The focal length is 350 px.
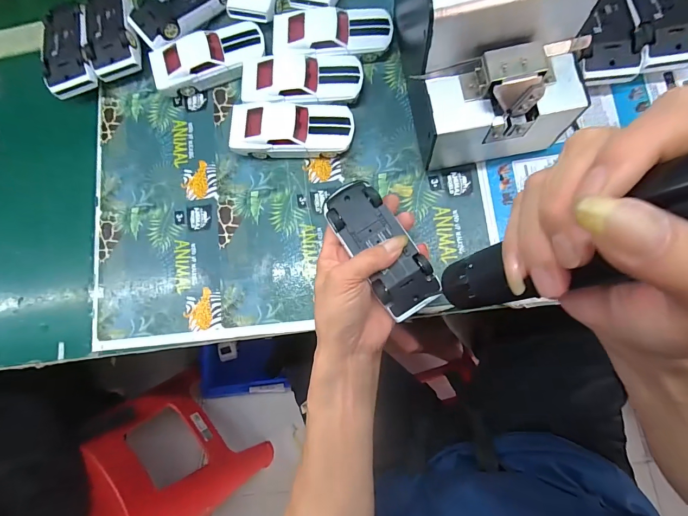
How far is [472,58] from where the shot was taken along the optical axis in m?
0.28

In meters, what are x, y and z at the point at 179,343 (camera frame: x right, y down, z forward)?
(-0.175, 0.091, 0.376)

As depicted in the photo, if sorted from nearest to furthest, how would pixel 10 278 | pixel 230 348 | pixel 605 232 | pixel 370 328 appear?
pixel 605 232
pixel 370 328
pixel 10 278
pixel 230 348

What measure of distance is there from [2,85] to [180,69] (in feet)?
0.86

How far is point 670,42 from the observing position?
326 mm

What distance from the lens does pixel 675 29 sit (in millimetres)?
325

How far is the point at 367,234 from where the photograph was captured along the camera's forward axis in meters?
0.31

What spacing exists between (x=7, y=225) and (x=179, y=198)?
0.705 feet

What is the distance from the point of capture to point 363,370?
0.30m

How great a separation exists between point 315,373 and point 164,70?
0.37 m

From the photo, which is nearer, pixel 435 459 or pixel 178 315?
pixel 178 315

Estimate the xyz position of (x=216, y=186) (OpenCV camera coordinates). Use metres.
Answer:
(-0.142, -0.080, 0.396)

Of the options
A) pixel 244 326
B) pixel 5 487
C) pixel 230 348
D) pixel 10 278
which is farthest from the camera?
pixel 230 348

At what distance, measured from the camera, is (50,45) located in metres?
0.41

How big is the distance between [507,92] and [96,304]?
1.493 ft

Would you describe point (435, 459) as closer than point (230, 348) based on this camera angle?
Yes

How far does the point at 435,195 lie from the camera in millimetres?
367

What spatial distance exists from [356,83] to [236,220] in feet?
0.64

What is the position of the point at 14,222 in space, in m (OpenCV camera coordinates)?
(-0.387, -0.042, 0.416)

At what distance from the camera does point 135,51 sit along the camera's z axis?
1.322 feet

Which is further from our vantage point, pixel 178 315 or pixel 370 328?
pixel 178 315

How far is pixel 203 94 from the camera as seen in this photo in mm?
417

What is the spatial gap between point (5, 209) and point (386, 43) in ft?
1.58
